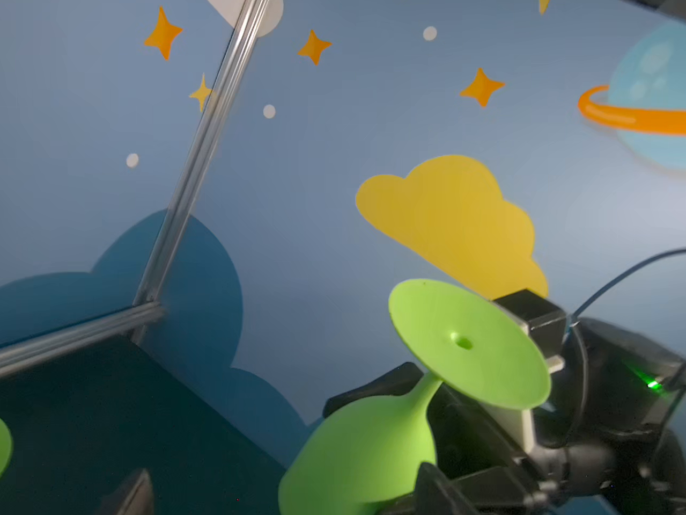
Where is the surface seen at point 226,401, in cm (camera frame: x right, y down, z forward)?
(-27.7, 31.8, 80.3)

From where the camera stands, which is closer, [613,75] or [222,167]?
[613,75]

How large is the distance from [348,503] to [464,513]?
150 millimetres

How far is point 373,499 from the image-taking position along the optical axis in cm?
19.7

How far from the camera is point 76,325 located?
643 millimetres

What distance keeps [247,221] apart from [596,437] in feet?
2.063

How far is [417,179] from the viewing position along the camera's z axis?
679mm

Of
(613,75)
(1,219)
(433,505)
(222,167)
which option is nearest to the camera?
(433,505)

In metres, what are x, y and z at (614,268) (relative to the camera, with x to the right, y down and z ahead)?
(0.410, 0.018, 0.643)

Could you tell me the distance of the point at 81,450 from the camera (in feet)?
1.686

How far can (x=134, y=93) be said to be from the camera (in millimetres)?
528

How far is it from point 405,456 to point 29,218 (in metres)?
0.570

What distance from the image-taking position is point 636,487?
0.932ft

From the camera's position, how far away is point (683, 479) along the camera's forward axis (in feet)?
0.931

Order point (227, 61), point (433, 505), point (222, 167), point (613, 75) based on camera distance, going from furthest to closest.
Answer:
point (222, 167)
point (227, 61)
point (613, 75)
point (433, 505)

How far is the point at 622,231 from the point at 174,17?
75.1 cm

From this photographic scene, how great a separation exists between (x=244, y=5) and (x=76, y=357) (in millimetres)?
719

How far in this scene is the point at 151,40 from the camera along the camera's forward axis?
1.687 ft

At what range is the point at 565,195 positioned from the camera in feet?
2.115

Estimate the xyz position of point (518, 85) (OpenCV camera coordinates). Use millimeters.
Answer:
(266, -249, 639)

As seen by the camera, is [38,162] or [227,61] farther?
[227,61]

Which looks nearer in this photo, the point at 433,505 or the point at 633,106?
the point at 433,505

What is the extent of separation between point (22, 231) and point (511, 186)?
2.491ft
